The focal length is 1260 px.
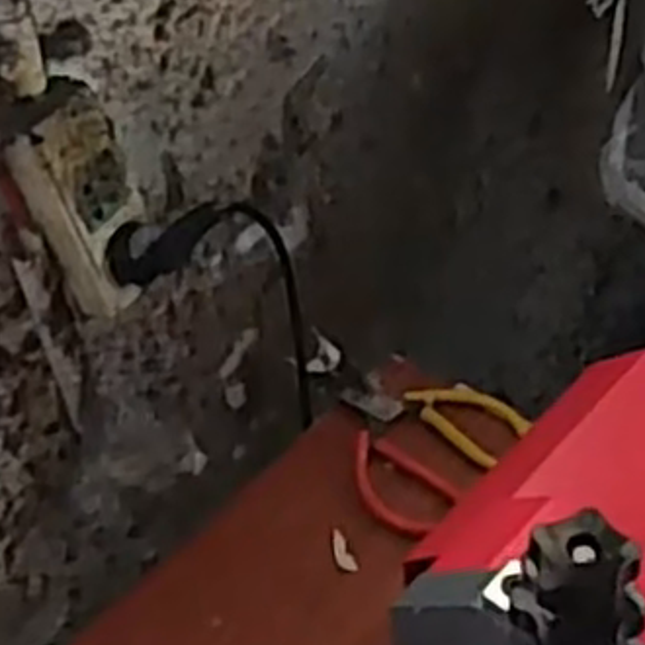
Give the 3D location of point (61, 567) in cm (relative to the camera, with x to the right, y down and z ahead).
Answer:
(-18.4, 17.3, 96.1)

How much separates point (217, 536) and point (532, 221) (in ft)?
2.00

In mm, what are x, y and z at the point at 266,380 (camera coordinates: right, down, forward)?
(-45, 47, 1094)

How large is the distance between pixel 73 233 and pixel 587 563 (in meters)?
0.40

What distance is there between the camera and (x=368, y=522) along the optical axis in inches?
33.17

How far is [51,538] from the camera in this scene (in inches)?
36.71

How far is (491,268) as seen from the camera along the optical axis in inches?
52.64

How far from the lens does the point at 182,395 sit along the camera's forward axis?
0.98 m

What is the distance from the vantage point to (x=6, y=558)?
2.966 feet

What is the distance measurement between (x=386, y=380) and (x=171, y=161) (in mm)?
232

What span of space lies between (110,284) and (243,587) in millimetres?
212

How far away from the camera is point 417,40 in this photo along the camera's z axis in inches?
40.10

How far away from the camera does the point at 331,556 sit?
0.83m

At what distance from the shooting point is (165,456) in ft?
2.90

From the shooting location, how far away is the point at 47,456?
34.79 inches

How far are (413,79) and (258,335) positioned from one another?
24.7 cm

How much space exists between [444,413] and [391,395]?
0.05m

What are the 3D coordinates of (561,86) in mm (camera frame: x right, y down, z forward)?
(240, -236, 1239)
